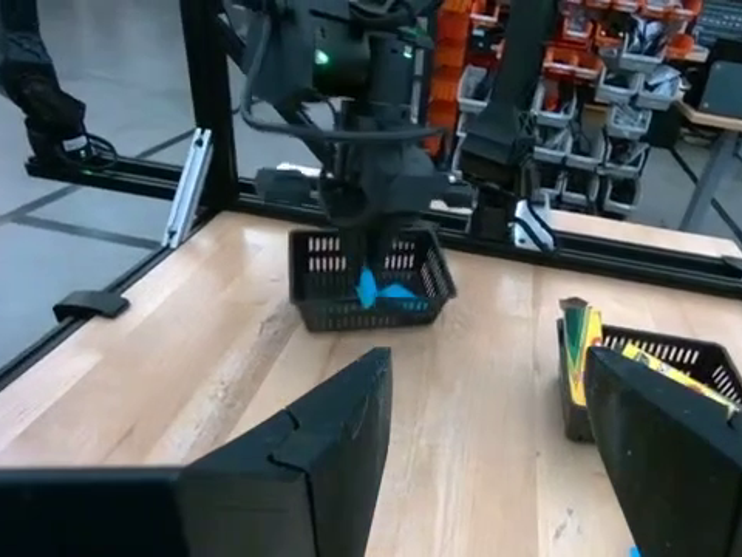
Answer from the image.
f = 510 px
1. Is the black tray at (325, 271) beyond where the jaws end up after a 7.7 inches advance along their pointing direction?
Yes.
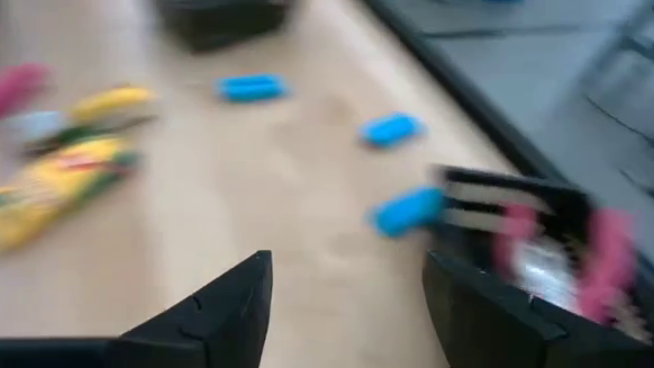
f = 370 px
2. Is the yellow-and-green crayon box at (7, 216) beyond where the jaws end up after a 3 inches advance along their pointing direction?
Yes.
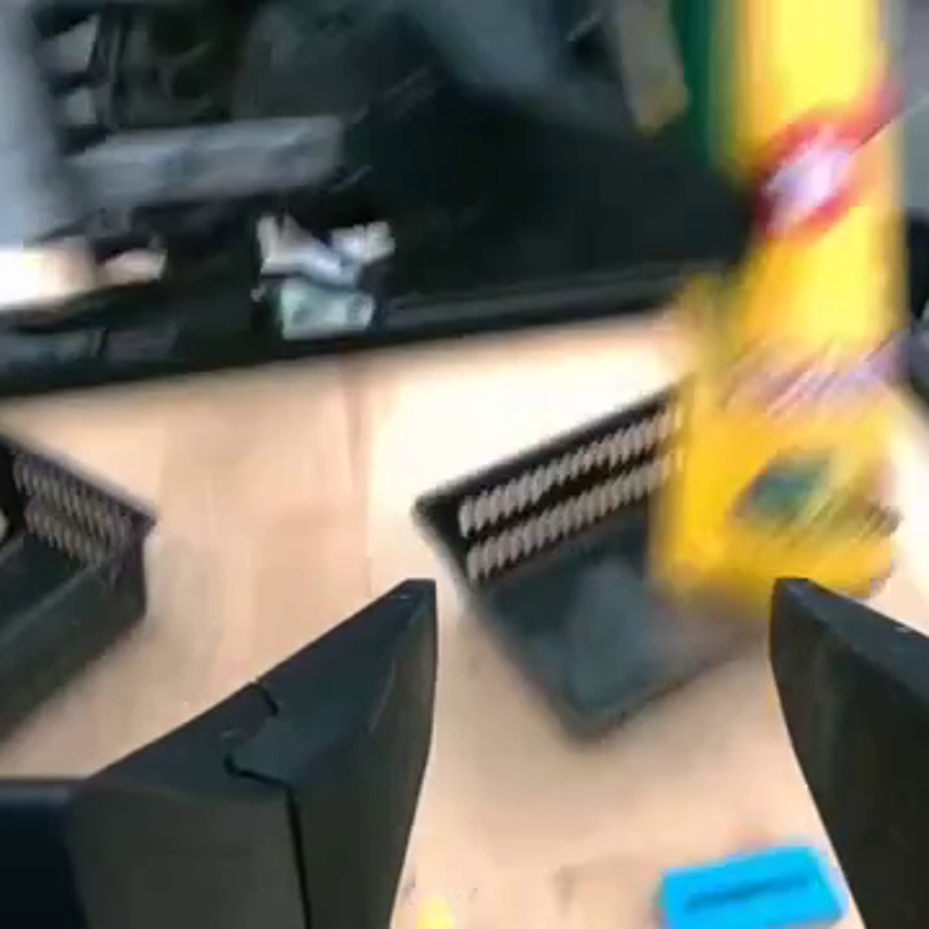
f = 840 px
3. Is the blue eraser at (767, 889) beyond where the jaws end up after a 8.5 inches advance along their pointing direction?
No.
